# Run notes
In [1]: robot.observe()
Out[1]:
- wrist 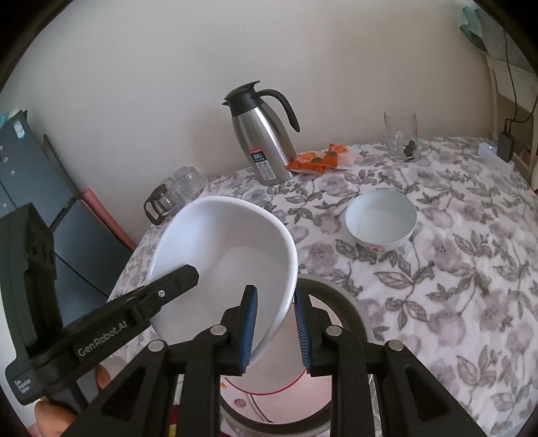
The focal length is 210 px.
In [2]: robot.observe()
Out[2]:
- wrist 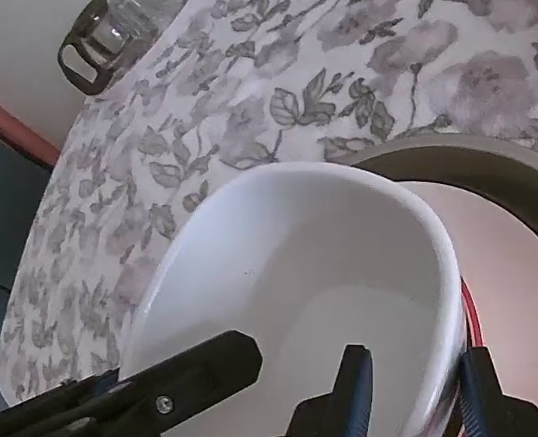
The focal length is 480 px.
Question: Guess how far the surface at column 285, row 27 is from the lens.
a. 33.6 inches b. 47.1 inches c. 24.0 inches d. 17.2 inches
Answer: d

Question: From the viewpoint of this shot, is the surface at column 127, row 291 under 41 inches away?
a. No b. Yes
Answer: b

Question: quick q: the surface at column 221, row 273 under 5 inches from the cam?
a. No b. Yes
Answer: a

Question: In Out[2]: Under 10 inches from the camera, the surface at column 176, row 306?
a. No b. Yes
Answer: b

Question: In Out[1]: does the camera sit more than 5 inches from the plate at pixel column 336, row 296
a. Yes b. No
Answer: a

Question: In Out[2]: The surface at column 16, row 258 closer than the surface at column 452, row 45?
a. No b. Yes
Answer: a

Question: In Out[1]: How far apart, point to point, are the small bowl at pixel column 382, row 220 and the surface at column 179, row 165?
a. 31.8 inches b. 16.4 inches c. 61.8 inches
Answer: a

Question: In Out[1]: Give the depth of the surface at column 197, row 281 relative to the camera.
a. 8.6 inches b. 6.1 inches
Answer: b

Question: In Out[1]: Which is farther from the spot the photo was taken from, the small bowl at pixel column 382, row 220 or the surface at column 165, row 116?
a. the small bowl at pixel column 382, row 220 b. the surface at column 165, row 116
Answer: b

